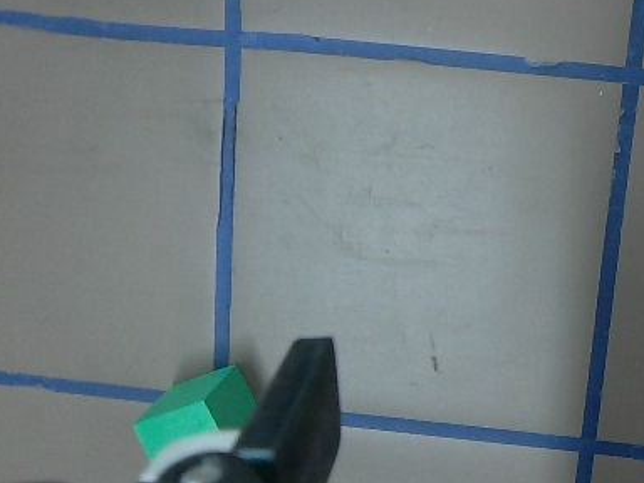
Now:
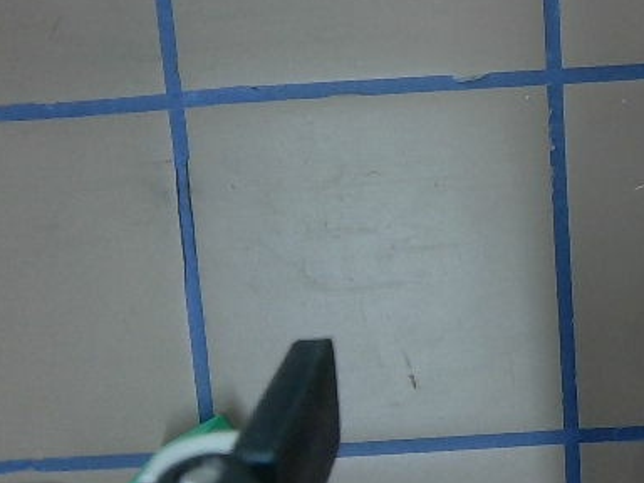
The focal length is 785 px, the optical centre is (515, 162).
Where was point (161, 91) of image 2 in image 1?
[220, 27]
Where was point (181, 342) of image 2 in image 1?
[206, 287]
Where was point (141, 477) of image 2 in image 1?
[148, 413]
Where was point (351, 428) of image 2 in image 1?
[366, 401]
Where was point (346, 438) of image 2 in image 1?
[361, 410]
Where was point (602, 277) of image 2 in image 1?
out of view
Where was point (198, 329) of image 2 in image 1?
[225, 276]
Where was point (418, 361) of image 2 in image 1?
[443, 345]
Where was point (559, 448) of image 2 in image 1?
[572, 455]
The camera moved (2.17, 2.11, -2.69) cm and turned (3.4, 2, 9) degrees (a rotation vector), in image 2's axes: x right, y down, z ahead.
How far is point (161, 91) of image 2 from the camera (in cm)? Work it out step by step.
Same point in image 1: (220, 27)
Lens distortion: small
Corrected for the turn = (220, 27) rotated by (-3.4, -2, -9) degrees = (176, 123)
Shift in y = 123 − 91 = 32 px
Pixels from centre = 123 − 162 = -39 px
Depth = (focal length × move down − pixels from centre × move ahead) / shift = (785 × 2.11 − (-39) × (-2.69)) / 32 = (1656.35 − 104.91) / 32 = 1551.44 / 32 = 48.5 cm
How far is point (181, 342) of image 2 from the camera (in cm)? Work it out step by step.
Same point in image 1: (206, 287)
Lens distortion: small
Corrected for the turn = (206, 287) rotated by (-3.4, -2, -9) degrees = (198, 388)
Shift in y = 388 − 342 = 46 px
Pixels from centre = 388 − 162 = 226 px
Depth = (focal length × move down − pixels from centre × move ahead) / shift = (785 × 2.11 − 226 × (-2.69)) / 46 = (1656.35 − (-607.94)) / 46 = 2264.29 / 46 = 49.2 cm
